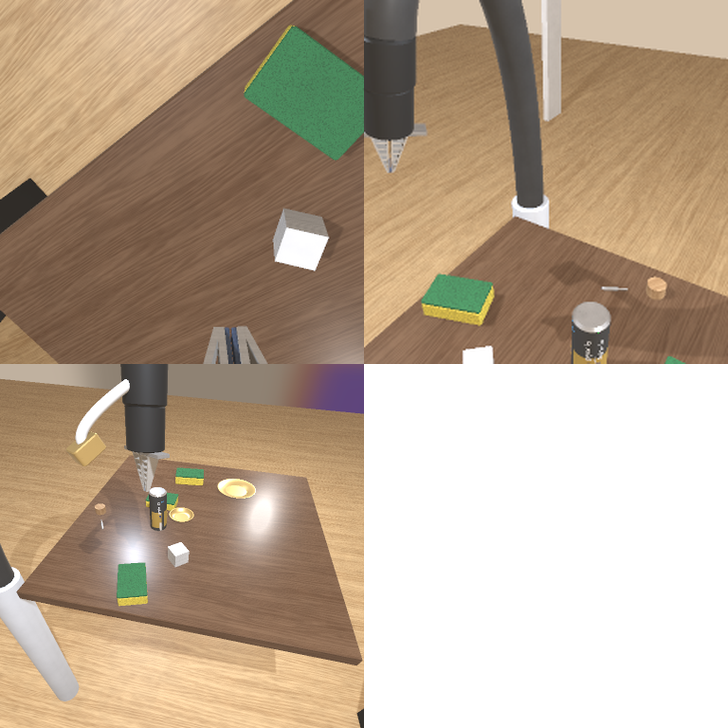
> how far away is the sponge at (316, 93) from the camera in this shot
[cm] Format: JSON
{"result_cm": 33.5}
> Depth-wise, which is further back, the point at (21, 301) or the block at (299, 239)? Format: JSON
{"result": "point at (21, 301)"}
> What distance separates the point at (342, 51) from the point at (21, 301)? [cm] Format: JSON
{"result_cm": 53.3}
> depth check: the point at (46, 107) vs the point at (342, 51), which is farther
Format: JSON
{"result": "point at (46, 107)"}
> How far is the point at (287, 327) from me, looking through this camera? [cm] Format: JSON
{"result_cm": 49.0}
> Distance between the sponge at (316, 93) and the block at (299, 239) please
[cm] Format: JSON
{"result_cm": 14.7}
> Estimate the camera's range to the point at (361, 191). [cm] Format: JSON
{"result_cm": 40.0}
